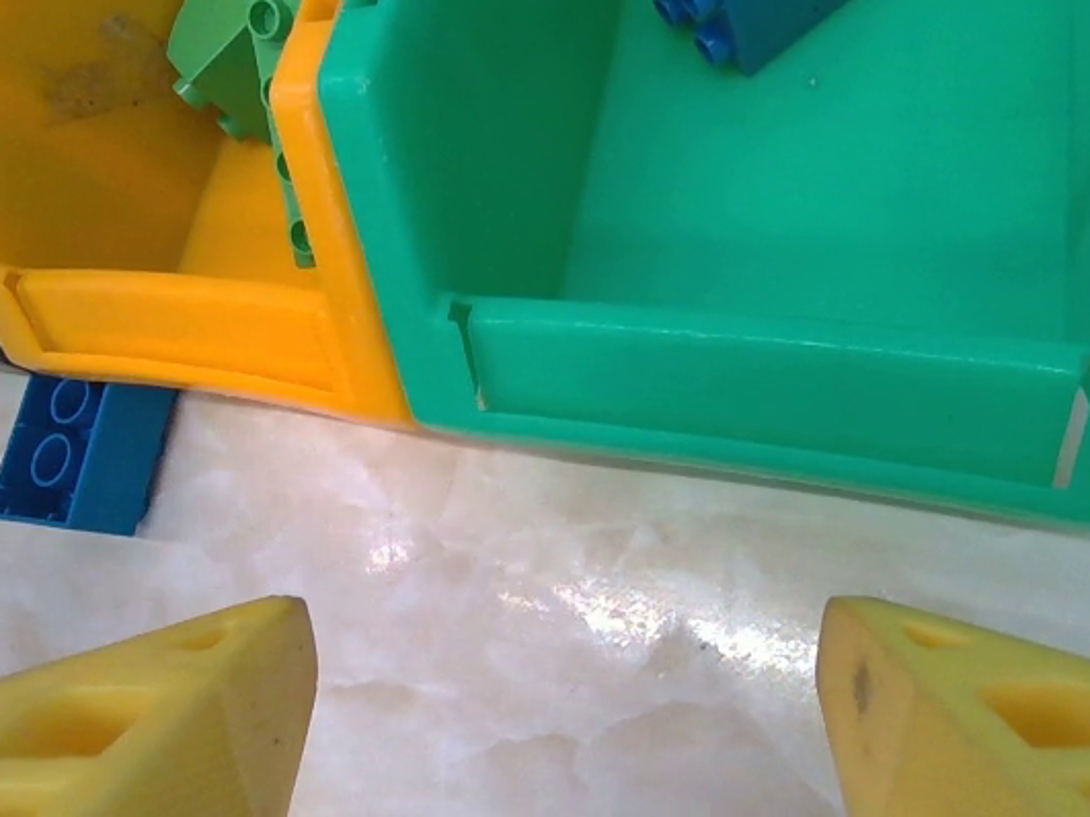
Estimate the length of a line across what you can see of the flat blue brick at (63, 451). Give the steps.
Real size ≈ 3.8 cm
Edges: (8, 443), (160, 465)
Size in the image = √((160 − 8)² + (465 − 443)²) = 154 px
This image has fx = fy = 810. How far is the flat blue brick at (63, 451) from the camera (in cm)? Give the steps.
Depth = focal length × real size / size in the image = 810 × 3.8 / 154 = 20.0 cm
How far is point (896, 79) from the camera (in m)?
0.169
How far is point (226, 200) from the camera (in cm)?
23.2
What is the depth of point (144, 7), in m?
0.213
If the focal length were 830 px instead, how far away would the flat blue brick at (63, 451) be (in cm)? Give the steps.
Depth = focal length × real size / size in the image = 830 × 3.8 / 154 = 20.5 cm
